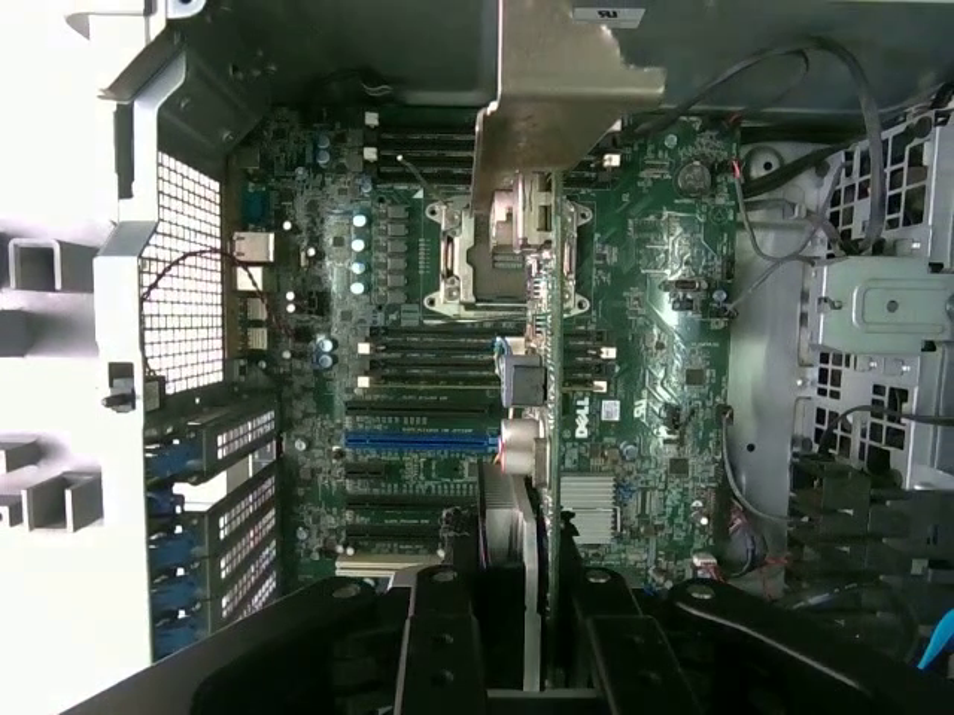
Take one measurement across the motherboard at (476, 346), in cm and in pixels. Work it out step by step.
Physical size ≈ 30.1 cm
Edge pixels: (243, 345), (728, 349)
Apparent size = √((728 - 243)² + (349 - 345)²) = 485 px
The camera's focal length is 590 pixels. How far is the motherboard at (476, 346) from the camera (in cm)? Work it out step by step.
Distance from the camera = focal length × physical size / apparent size = 590 × 30.1 / 485 = 36.6 cm
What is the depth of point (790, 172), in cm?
37.5
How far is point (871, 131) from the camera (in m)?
0.282
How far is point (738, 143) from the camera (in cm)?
36.2
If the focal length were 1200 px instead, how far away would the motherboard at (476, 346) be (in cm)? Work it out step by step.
Distance from the camera = focal length × physical size / apparent size = 1200 × 30.1 / 485 = 74.5 cm
